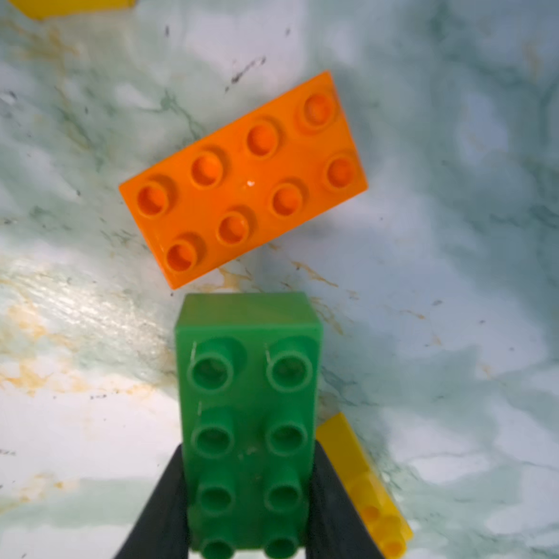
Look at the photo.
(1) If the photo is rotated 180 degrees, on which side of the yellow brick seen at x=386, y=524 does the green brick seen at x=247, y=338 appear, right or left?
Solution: right
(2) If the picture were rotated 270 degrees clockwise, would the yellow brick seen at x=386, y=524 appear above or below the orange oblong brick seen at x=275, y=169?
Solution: above
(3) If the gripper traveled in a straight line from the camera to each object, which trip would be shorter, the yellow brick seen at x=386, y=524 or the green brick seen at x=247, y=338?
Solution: the green brick
